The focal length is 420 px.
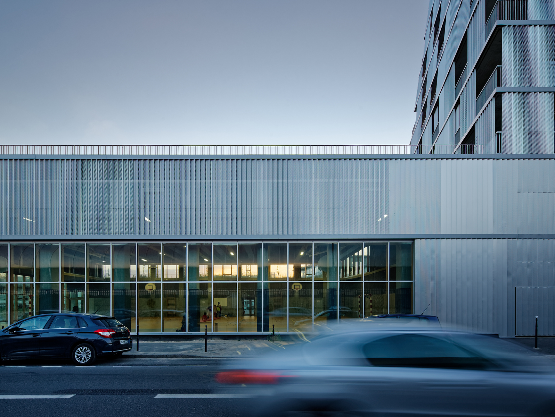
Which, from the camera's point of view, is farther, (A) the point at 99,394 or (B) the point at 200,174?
(B) the point at 200,174

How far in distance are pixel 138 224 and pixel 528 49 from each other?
1923cm

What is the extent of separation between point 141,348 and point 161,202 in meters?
6.00

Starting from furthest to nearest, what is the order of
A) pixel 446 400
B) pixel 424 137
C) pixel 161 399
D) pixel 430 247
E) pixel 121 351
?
pixel 424 137
pixel 430 247
pixel 121 351
pixel 161 399
pixel 446 400

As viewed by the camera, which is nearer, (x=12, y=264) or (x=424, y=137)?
(x=12, y=264)

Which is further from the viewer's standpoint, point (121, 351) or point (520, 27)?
point (520, 27)

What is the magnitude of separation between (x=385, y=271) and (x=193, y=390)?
1137 cm

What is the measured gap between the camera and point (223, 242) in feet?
59.4

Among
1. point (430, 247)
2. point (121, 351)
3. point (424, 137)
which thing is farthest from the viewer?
point (424, 137)

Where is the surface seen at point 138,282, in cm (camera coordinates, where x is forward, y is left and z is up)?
(1792, 591, -312)

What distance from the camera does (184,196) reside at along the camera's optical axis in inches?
711

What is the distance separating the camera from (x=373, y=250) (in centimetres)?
1804

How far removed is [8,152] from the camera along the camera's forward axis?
727 inches

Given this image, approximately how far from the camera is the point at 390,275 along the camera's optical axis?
1796 cm

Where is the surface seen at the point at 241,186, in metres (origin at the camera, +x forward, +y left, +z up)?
(18.10, 1.54, 0.93)

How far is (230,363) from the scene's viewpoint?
6363 millimetres

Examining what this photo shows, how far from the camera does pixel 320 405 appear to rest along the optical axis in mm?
5291

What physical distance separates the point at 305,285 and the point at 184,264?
5.22 m

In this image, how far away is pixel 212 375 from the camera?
33.2 ft

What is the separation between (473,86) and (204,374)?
20359mm

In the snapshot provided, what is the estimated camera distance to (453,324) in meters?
17.0

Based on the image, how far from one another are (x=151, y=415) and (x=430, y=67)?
3694cm

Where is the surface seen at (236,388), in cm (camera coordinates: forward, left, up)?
(792, 76, -336)
